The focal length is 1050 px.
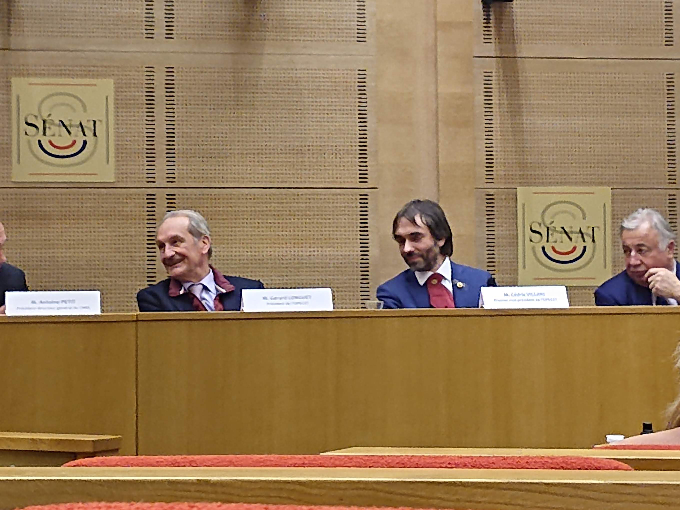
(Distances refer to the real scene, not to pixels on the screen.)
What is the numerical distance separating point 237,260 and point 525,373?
10.2 feet

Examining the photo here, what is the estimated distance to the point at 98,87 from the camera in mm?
6592

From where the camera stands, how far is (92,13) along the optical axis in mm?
6587

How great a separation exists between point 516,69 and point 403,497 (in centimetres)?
636

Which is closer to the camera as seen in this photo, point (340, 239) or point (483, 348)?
point (483, 348)

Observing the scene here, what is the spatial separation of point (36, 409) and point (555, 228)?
13.2 ft

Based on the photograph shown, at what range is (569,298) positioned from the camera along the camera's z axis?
6.84 meters

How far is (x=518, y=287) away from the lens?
14.2 ft

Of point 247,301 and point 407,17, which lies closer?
point 247,301

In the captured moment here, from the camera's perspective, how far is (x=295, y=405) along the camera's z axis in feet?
12.7

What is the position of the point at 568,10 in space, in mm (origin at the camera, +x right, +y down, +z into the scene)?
(1493, -1601, 6943)

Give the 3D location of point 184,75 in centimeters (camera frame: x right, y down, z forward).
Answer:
(-99, -114, 667)

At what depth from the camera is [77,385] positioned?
3836 millimetres

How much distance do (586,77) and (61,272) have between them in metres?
3.61

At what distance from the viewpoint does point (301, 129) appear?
6.74 metres

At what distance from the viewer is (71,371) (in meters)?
3.85

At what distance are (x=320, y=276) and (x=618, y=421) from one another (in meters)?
3.07

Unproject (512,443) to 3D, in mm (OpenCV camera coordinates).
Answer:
(633, 694, 3901)

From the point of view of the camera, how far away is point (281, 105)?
6749 mm

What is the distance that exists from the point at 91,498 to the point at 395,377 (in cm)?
311
